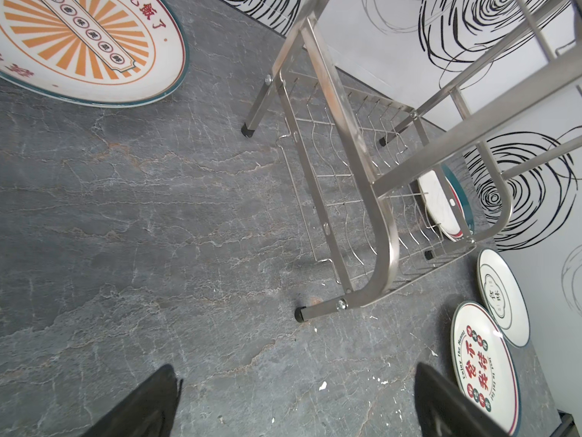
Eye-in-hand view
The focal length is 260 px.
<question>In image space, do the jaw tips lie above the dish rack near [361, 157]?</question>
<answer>No.</answer>
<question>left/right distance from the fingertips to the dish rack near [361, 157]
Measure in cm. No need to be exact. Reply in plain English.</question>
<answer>I need to move sideways to line up with the dish rack, and the move is 5 centimeters to the right.</answer>
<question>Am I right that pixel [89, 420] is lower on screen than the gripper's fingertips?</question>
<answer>Yes.</answer>
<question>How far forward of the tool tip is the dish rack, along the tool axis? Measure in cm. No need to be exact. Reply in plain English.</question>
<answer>Moving straight along its axis, the tool tip reaches the level of the dish rack after 13 centimeters.</answer>
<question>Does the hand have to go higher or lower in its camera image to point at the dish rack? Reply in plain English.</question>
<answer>From the wrist cam's viewpoint, getting the tool on the dish rack means going up.</answer>
